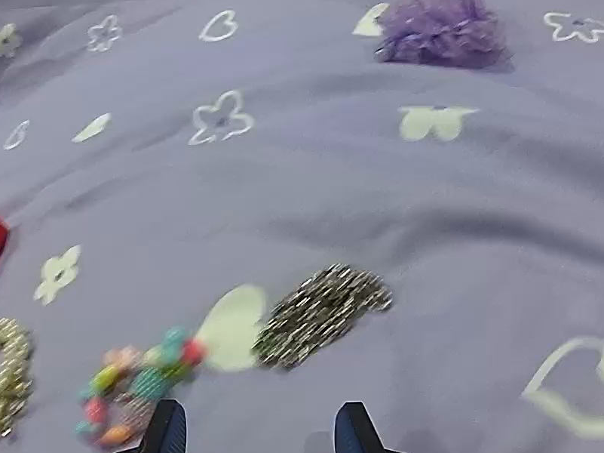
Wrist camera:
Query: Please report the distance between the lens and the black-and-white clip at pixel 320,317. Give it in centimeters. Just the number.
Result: 17.8
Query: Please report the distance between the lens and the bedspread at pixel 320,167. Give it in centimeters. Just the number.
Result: 21.8
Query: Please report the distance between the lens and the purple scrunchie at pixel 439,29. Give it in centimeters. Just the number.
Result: 21.2
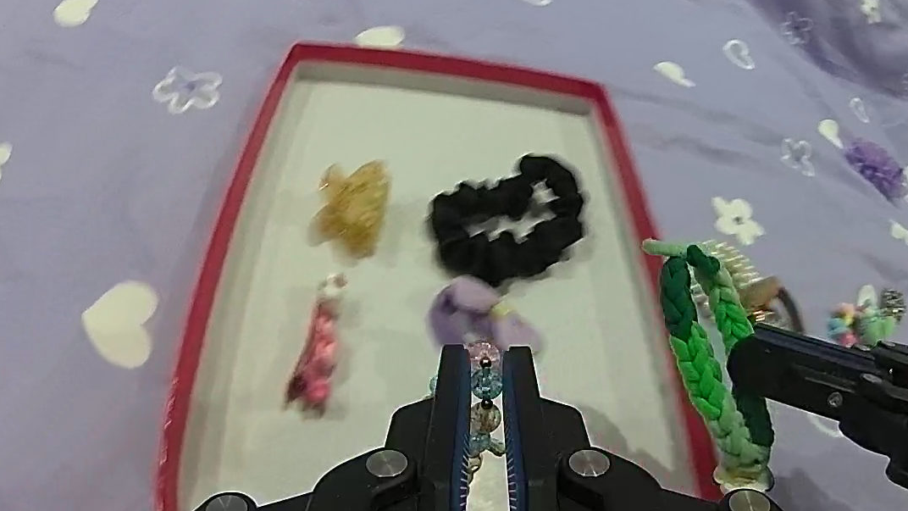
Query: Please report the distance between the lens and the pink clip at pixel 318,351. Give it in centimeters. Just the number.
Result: 19.6
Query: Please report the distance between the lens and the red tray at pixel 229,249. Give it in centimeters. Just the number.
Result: 22.1
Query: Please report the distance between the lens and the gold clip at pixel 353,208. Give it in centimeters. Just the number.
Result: 23.8
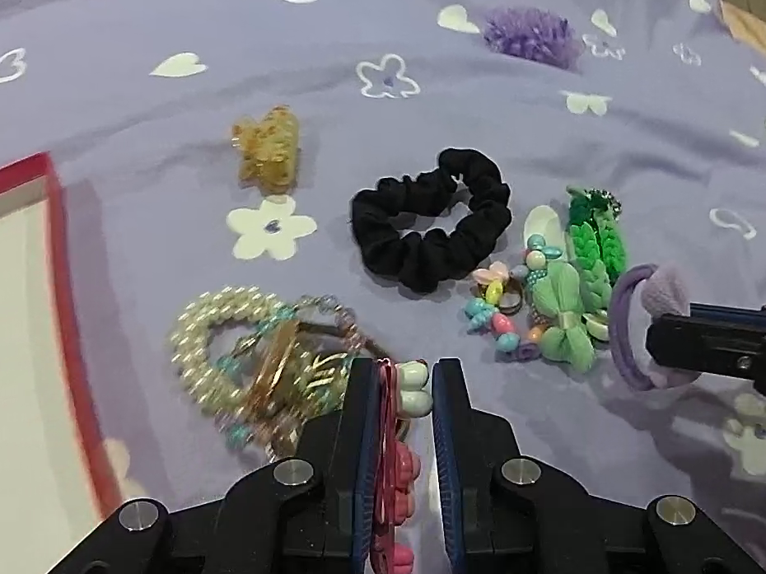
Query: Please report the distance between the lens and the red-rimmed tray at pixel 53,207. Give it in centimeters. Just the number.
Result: 20.6
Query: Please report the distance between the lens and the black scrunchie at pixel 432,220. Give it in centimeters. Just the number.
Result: 25.9
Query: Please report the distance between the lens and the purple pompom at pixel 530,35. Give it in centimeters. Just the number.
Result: 37.4
